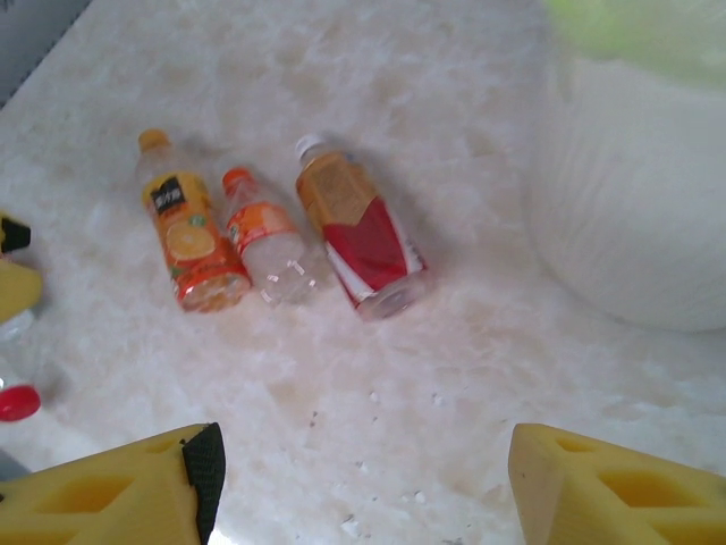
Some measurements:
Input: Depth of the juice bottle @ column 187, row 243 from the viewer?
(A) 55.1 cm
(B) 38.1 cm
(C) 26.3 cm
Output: (B)
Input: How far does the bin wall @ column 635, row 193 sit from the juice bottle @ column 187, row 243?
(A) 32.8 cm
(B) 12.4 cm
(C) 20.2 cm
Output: (A)
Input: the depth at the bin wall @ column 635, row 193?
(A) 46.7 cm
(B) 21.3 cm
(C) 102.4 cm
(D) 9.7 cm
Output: (B)
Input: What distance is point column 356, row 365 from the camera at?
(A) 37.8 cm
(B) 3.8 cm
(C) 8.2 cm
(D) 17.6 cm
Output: (A)
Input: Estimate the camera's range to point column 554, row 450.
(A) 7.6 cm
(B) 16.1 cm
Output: (A)
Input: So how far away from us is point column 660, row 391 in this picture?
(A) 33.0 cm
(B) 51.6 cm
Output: (A)
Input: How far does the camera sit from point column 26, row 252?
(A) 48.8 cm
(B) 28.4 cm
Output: (A)
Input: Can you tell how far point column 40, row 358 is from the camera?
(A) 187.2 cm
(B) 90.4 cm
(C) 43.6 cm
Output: (C)
